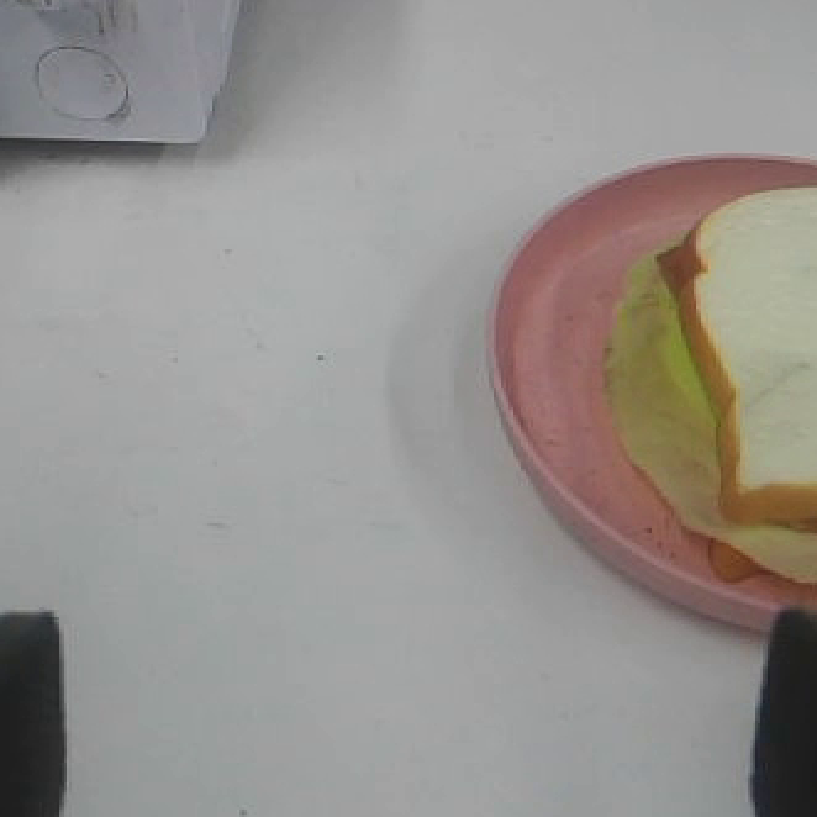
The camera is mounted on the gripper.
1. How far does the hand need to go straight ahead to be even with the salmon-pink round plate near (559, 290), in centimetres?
About 35.0 cm
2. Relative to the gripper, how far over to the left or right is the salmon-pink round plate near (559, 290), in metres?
0.063 m to the right
